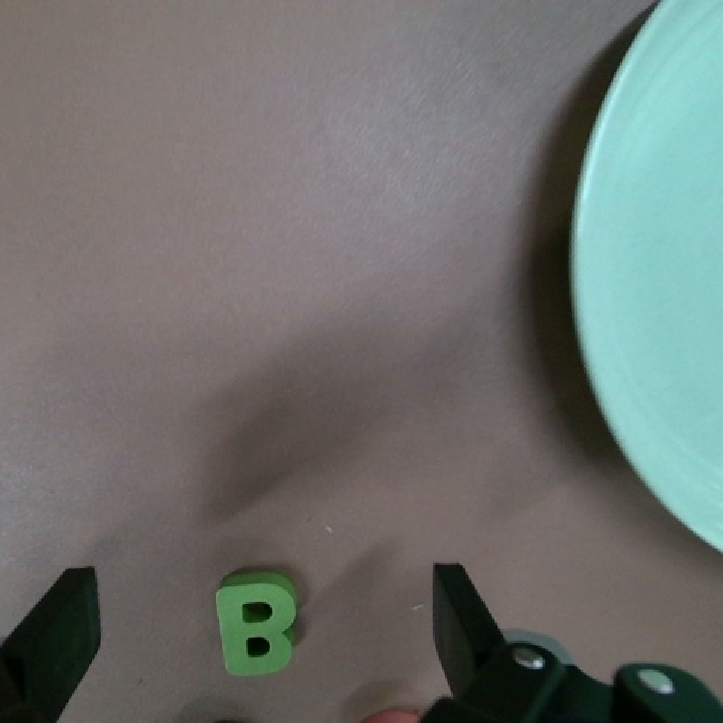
To centre the mint green plate located at (678, 245) in view, should the wrist camera pan left or right? Right
If x were measured rightward from the left edge, which of the mint green plate located at (678, 245) and the image centre would have the higher x, the object or the centre? The object
